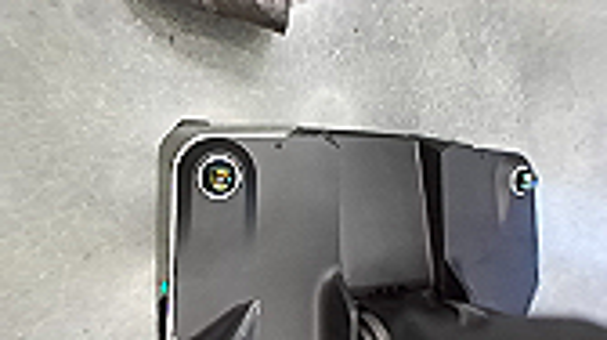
Prompt: Checking: how far is the spot at pixel (229,287) from my camera right now? Report lengths in centimeters.
Response: Around 39.8 centimetres.

Prompt: Checking: how far is the spot at pixel (146,186) from my camera right now? Report lengths in centimeters.
Response: Around 67.1 centimetres.

Prompt: Checking: how far is the spot at pixel (518,70) from my camera right now? Report lengths in centimeters.
Response: Around 107.1 centimetres.

Prompt: Checking: how far is the spot at pixel (431,74) from my camera right now? Report lengths in centimeters.
Response: Around 93.7 centimetres.

Prompt: Checking: how far is the spot at pixel (272,81) from my camera right now? Report lengths in centimeters.
Response: Around 76.3 centimetres.

Prompt: Checking: how far is the spot at pixel (19,240) from my camera right now? Report lengths in centimeters.
Response: Around 60.4 centimetres.

